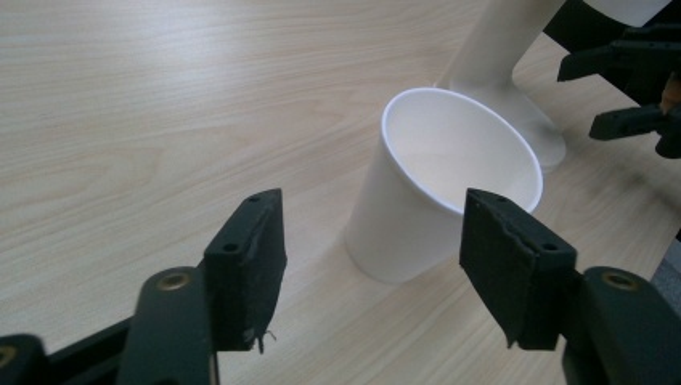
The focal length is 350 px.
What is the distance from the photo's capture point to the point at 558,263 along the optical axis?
6.7 cm

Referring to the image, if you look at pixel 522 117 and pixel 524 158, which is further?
pixel 522 117

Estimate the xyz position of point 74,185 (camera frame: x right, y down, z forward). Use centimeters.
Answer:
(-14.4, -0.4, 18.8)

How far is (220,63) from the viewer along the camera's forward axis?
0.275 metres

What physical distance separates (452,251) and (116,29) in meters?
0.289

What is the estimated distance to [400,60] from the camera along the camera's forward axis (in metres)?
0.352

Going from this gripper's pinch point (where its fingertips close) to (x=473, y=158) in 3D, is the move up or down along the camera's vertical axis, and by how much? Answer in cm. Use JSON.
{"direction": "up", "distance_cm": 2.5}

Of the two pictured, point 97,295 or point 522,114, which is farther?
point 522,114

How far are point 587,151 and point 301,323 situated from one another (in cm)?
34.8

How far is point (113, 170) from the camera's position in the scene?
0.199 m

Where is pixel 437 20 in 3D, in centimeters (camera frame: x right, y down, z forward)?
(12.1, -21.7, 43.4)

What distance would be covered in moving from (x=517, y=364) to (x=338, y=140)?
183mm

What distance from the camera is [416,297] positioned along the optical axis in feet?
0.670

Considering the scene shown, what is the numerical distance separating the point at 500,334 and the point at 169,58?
0.296m

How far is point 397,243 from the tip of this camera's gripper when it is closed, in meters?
0.058

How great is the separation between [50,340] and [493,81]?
377 mm

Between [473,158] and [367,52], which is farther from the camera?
[367,52]

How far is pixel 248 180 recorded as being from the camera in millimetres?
221

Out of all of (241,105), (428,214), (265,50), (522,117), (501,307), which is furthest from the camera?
(522,117)

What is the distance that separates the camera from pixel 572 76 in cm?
31.6

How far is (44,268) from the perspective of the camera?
0.161 metres

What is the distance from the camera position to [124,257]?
0.571ft

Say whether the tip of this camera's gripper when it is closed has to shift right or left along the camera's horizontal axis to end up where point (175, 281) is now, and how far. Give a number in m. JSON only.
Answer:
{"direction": "left", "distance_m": 0.041}

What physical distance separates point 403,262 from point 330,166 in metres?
0.096

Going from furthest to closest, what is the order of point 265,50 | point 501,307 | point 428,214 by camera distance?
point 265,50 → point 428,214 → point 501,307

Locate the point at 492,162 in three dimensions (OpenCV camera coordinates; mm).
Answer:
(75, -15, 172)

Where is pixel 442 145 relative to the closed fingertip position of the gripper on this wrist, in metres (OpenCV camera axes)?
(0.044, -0.033, 0.070)
